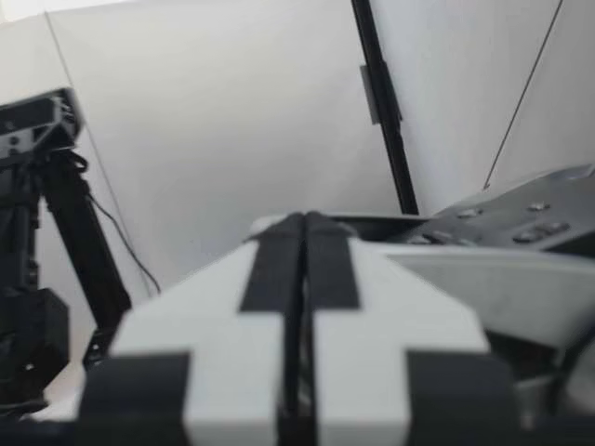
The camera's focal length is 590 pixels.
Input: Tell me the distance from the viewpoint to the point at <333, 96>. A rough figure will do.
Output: ~85 centimeters.
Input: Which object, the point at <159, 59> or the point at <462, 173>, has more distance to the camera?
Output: The point at <159, 59>.
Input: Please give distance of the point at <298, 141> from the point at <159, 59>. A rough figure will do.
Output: ~24 centimeters.
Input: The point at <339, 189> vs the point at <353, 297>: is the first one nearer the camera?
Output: No.
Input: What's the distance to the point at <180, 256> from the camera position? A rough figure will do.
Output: ~94 centimeters.
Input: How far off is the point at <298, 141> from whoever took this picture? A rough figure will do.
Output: ~87 centimeters.
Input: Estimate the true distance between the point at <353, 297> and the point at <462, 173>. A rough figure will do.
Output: ~66 centimeters.
